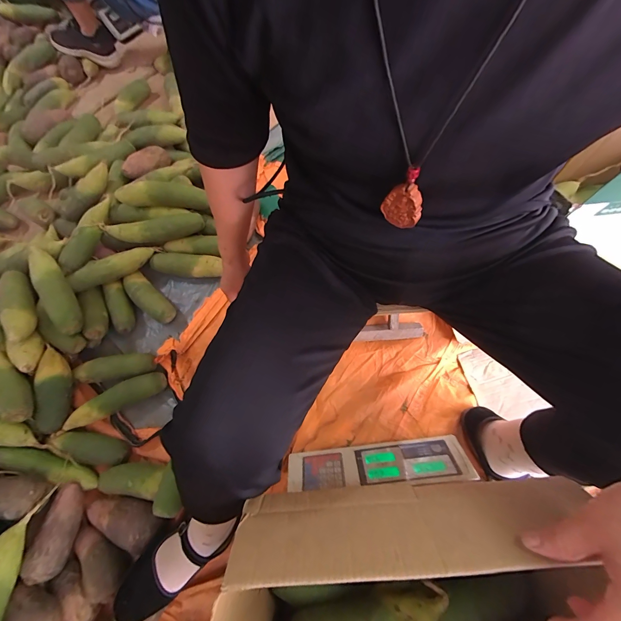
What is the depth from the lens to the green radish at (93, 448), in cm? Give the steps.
Edge pixels: (48, 440), (128, 455)
Real size parallel to the image plane: about 16.8 cm
Size in pixels = sqrt((128 - 48)^2 + (455 - 440)^2) = 81 px
Focal length: about 290 px
Depth = focal length * real size / size in pixels = 290 * 16.8 / 81 = 60.1 cm
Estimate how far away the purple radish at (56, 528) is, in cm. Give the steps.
Edge pixels: (79, 486), (28, 585)
Real size parallel to the image plane: about 20.1 cm
Size in pixels = sqrt((79 - 28)^2 + (585 - 486)^2) = 111 px
Depth = focal length * real size / size in pixels = 290 * 20.1 / 111 = 52.5 cm
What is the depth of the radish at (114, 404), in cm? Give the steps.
Edge pixels: (63, 425), (166, 377)
Real size parallel to the image plane: about 24.7 cm
Size in pixels = sqrt((166 - 63)^2 + (425 - 377)^2) = 114 px
Depth = focal length * real size / size in pixels = 290 * 24.7 / 114 = 62.8 cm
